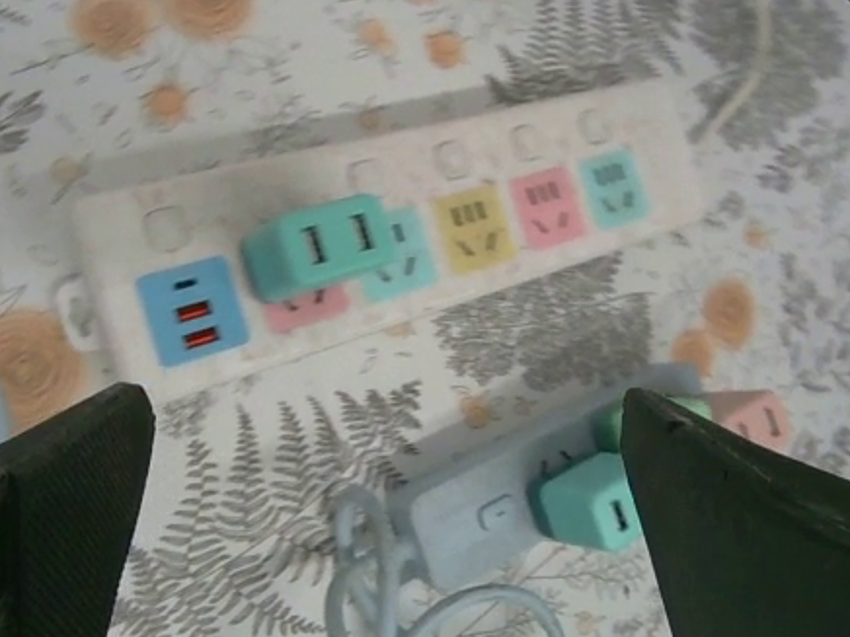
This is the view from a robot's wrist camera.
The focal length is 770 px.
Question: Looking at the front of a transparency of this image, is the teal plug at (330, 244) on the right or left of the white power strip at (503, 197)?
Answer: Left

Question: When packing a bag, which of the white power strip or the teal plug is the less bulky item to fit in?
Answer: The teal plug

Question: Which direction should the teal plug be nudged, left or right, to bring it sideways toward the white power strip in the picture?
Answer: Right

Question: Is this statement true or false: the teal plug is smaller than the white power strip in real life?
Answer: True

